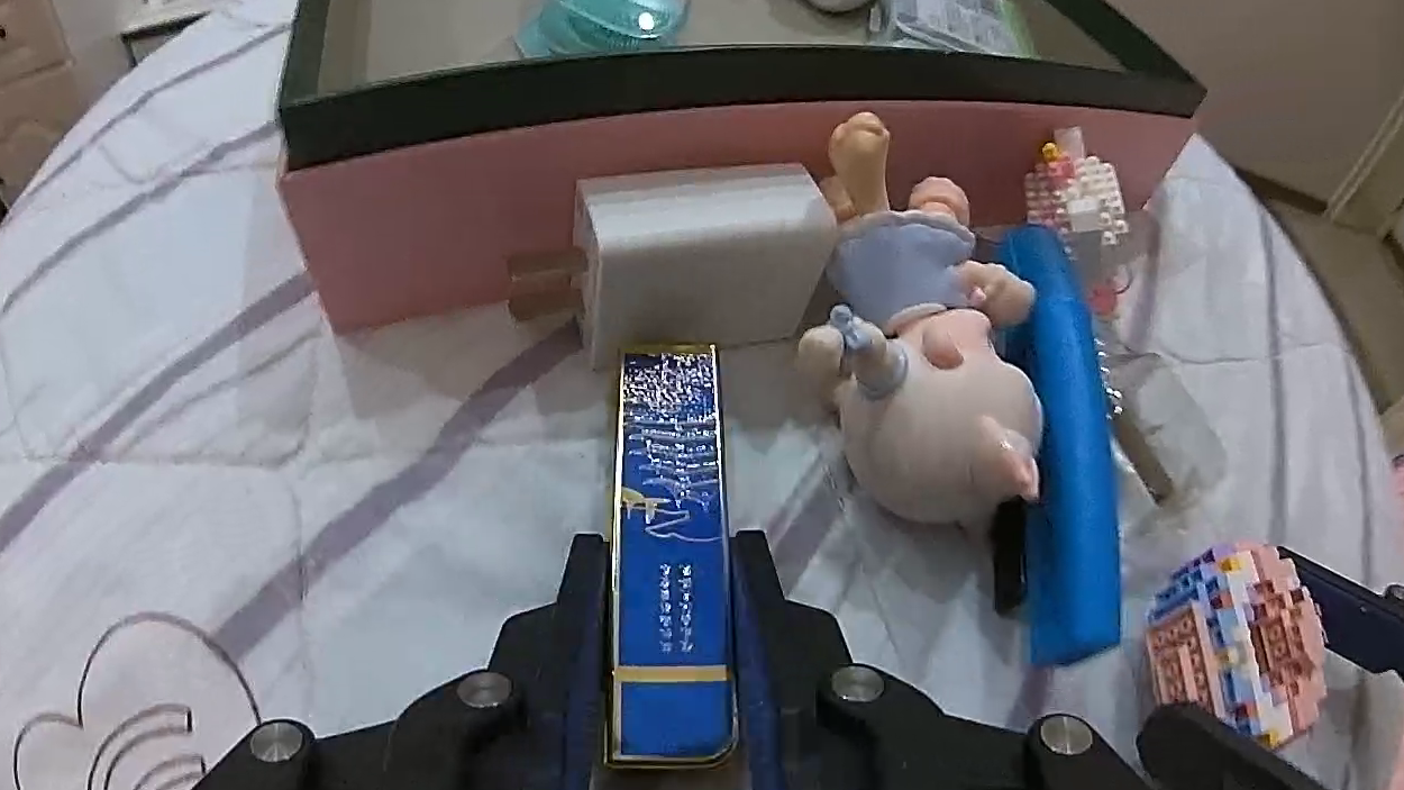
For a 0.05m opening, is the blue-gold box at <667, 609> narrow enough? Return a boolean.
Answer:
True
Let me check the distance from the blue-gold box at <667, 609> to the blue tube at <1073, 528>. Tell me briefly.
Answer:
They're about 0.073m apart.
